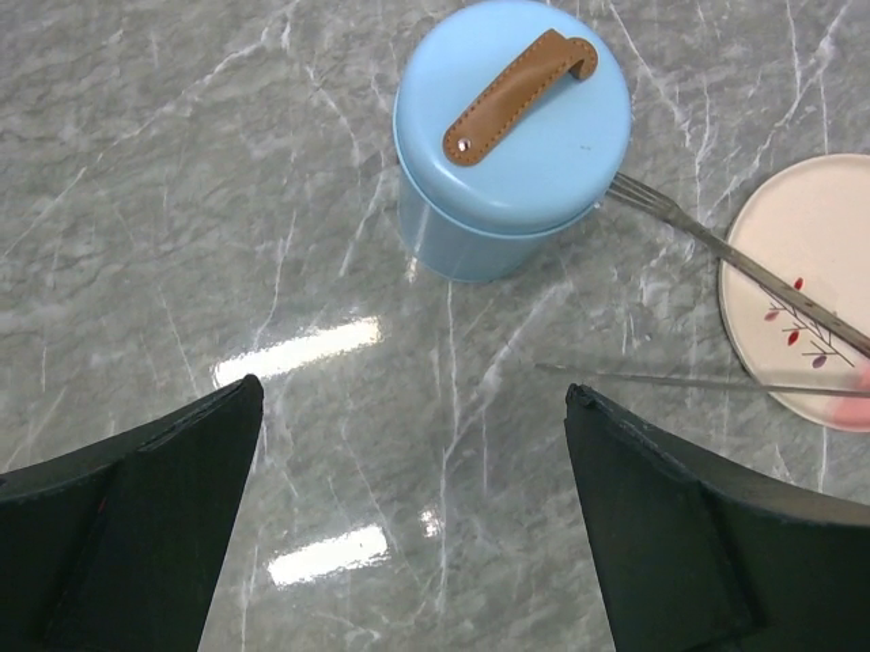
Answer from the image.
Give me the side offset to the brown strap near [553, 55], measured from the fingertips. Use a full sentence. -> To line the gripper up with the brown strap near [553, 55], it needs to move 0.054 metres right.
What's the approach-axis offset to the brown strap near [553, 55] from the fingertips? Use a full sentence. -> The forward distance from the fingertips along the gripper's pointing direction to the brown strap near [553, 55] is 0.148 metres.
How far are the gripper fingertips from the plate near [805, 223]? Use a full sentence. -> The gap between the jaw tips and the plate near [805, 223] is about 0.396 metres.
